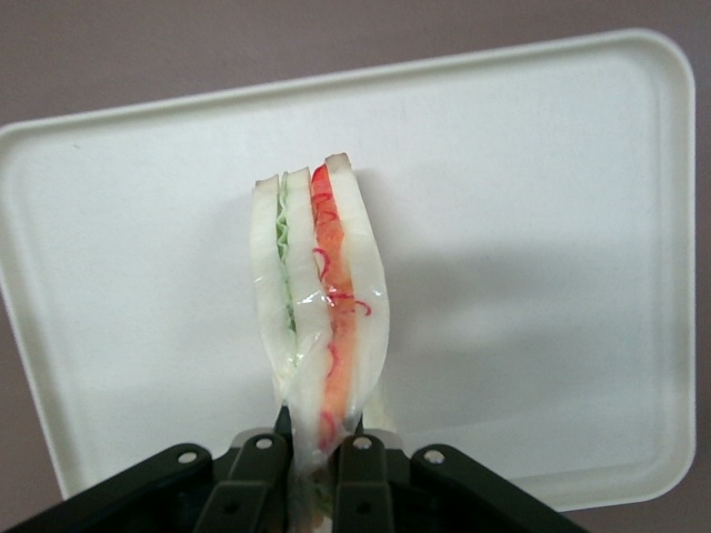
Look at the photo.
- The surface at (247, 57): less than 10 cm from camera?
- no
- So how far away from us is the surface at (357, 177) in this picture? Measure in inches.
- 9.3 in
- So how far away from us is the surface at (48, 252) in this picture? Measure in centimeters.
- 24.5 cm
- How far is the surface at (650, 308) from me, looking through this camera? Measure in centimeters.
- 24.8 cm
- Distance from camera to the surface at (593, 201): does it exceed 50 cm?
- no
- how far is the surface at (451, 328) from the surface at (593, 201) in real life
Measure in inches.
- 4.2 in
